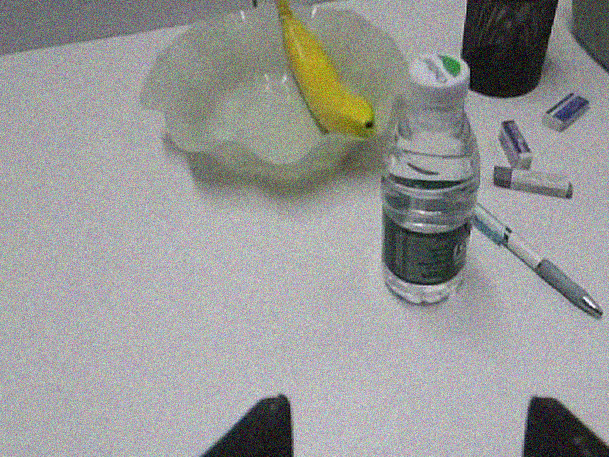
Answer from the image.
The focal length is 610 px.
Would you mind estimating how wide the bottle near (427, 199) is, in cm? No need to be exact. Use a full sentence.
The true width of the bottle near (427, 199) is 5 cm.
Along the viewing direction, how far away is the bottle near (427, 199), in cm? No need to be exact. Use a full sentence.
Measured from the camera, the bottle near (427, 199) is 34 cm away.
